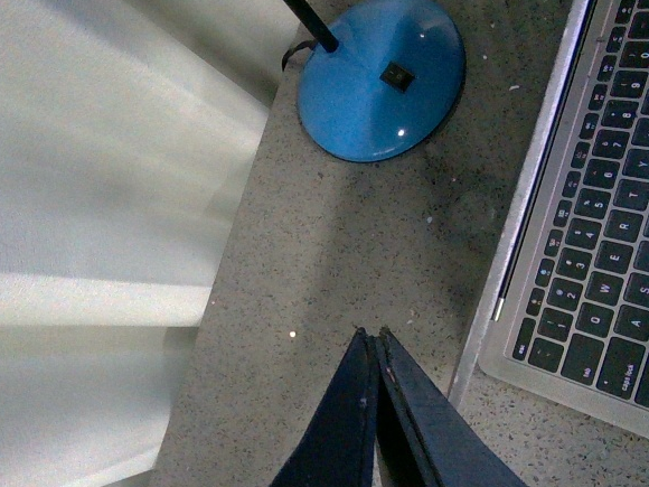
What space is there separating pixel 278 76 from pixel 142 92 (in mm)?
163

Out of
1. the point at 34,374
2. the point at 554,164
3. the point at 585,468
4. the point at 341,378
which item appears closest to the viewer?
the point at 341,378

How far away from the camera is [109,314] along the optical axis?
32.5 cm

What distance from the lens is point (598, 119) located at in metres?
0.27

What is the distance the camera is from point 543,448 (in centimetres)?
25.8

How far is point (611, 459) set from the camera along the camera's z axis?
24.0 cm

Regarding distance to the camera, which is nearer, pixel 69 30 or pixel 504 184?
pixel 69 30

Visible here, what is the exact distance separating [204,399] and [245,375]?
5.0cm

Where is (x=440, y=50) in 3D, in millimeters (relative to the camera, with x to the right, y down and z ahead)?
(84, -139, 323)

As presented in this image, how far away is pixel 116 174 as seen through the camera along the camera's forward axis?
0.36 metres

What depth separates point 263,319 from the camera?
0.37 m

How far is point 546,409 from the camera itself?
261 millimetres

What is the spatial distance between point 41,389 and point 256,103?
28.6cm

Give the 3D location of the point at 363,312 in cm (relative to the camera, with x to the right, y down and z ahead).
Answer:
(2.9, 5.1, 33.0)

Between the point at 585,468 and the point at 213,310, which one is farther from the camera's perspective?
the point at 213,310

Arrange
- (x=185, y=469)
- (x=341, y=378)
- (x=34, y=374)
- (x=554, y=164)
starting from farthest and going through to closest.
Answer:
(x=185, y=469) → (x=34, y=374) → (x=554, y=164) → (x=341, y=378)

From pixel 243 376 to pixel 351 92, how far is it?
24.6 cm

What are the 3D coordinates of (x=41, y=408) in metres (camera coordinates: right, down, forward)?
(-0.201, 0.117, 0.315)

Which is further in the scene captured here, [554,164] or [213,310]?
[213,310]

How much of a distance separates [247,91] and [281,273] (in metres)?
0.17

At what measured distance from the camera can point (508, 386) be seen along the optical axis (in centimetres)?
27.3

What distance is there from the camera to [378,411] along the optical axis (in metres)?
0.08

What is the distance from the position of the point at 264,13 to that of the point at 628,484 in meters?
0.43
